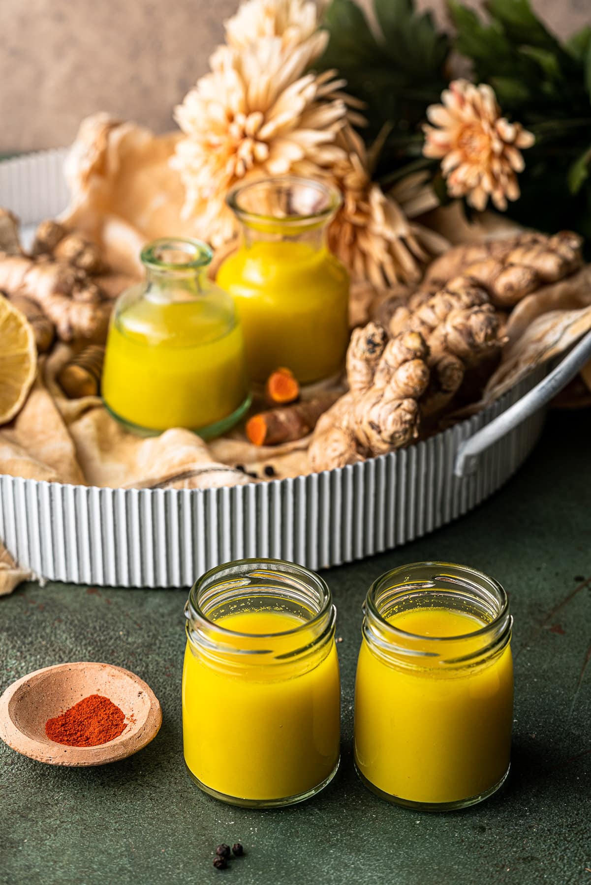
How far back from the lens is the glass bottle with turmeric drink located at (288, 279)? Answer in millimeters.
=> 842 millimeters
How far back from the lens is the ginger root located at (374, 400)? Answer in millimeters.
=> 766 millimeters
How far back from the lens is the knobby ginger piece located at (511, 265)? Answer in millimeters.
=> 856 millimeters
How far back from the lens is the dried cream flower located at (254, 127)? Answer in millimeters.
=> 866 millimeters
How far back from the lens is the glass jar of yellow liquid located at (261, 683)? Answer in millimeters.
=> 628 millimeters
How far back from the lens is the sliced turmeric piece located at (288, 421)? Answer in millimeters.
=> 823 millimeters
